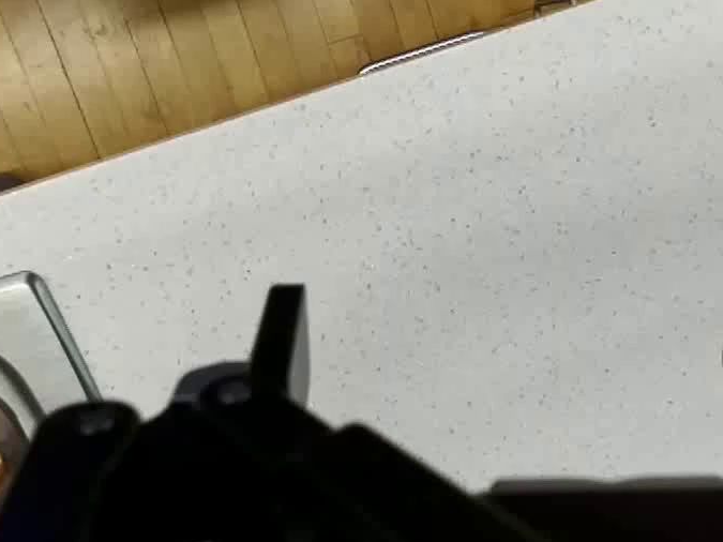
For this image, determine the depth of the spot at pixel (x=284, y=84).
126.1 cm
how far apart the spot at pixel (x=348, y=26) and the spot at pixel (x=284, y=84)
14.0 cm
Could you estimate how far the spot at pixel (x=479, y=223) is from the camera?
45.5 cm
